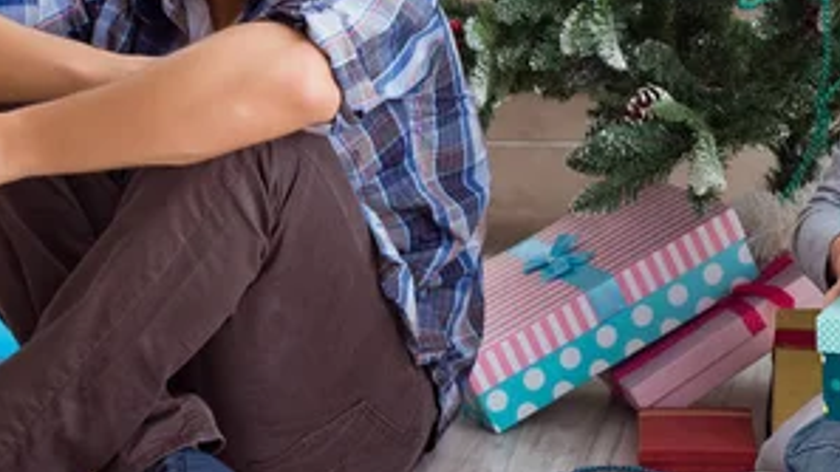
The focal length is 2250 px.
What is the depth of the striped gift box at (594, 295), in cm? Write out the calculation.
Edge pixels: (467, 389), (742, 226)
Physical size ≈ 38.2 cm
Size in pixels = sqrt((742 - 467)^2 + (389 - 226)^2) = 320 px
Depth = focal length * physical size / size in pixels = 2250 * 38.2 / 320 = 268.6 cm
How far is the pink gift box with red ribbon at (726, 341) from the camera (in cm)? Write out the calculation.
Edge pixels: (627, 406), (811, 282)
Physical size ≈ 26.9 cm
Size in pixels = sqrt((811 - 627)^2 + (406 - 282)^2) = 222 px
Depth = focal length * physical size / size in pixels = 2250 * 26.9 / 222 = 272.6 cm
